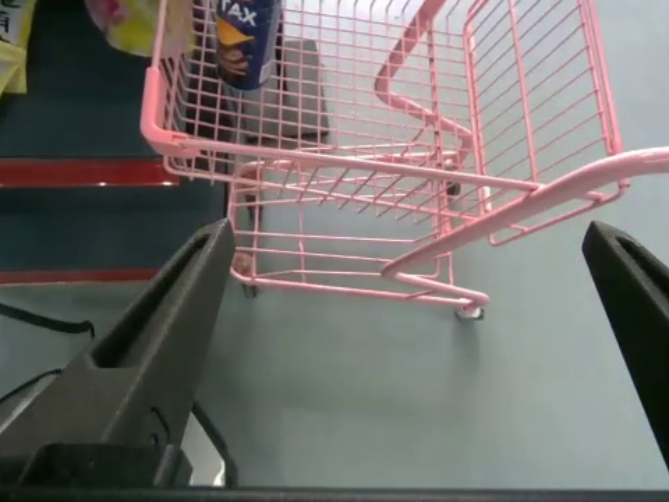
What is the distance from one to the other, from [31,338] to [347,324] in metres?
0.70

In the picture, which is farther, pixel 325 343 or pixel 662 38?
pixel 662 38

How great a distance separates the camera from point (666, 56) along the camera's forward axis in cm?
147.4

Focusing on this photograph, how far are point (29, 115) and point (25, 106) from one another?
14 millimetres

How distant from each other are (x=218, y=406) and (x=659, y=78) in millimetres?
1691

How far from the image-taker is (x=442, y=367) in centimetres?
111.9

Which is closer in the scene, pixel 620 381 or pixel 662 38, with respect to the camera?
pixel 620 381

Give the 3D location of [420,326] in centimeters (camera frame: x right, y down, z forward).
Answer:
(21.6, 19.3, 113.6)

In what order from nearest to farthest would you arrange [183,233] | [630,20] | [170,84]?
1. [170,84]
2. [183,233]
3. [630,20]

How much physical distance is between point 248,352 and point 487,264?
651 mm

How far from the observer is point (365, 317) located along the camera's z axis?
112.9 cm

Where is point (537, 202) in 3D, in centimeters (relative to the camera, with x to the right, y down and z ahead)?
(19.9, -4.7, 43.4)

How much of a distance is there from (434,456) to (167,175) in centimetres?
85.5

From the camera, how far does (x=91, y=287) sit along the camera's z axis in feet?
3.55

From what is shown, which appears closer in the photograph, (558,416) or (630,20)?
(558,416)

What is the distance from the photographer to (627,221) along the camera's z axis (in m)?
1.30

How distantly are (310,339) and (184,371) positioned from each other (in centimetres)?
103.0

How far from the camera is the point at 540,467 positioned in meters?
1.08

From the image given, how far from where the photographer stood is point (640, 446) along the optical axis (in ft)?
3.69

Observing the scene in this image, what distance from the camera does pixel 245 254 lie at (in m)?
1.05

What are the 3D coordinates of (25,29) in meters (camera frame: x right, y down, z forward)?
(-0.425, -0.306, 0.669)

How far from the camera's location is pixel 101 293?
1082 millimetres

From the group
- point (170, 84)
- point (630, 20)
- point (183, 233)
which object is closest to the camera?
point (170, 84)
